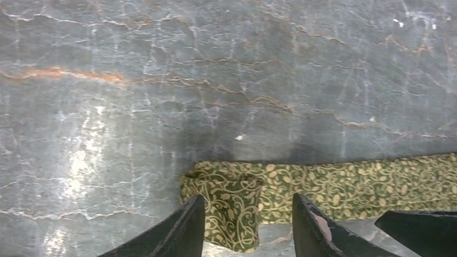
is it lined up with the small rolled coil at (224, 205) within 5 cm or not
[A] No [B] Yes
[B] Yes
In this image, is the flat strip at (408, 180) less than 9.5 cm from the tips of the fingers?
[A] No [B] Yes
[A] No
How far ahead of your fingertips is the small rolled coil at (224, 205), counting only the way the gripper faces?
8 mm
